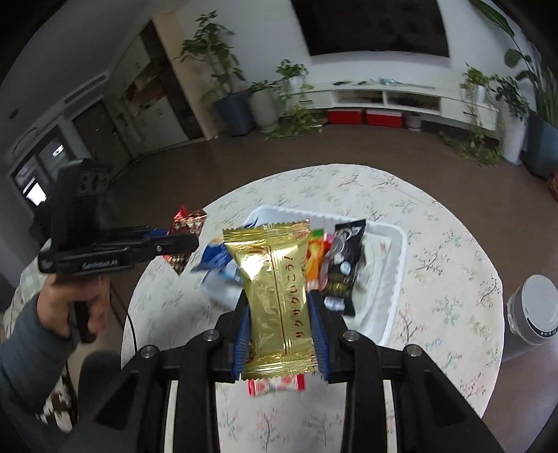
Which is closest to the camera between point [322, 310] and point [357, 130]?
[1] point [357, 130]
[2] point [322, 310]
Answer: 2
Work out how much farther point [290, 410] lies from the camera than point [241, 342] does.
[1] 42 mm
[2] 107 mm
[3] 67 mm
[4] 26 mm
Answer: 2
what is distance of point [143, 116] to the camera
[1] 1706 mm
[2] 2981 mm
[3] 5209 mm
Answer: 2
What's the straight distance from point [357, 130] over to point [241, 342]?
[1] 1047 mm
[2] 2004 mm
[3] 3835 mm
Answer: 2
